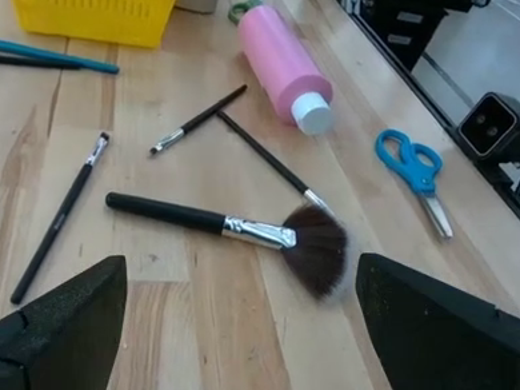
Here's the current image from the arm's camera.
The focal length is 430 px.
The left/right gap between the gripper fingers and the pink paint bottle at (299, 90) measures 6.3 centimetres right.
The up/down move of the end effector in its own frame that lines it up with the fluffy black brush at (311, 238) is 5.6 centimetres down.
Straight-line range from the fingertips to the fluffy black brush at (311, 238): 15.7 centimetres.
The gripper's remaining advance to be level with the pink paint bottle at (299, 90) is 24.9 centimetres.
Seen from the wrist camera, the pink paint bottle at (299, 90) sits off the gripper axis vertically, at 1.9 centimetres up.
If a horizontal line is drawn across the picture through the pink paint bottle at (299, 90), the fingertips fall below it.
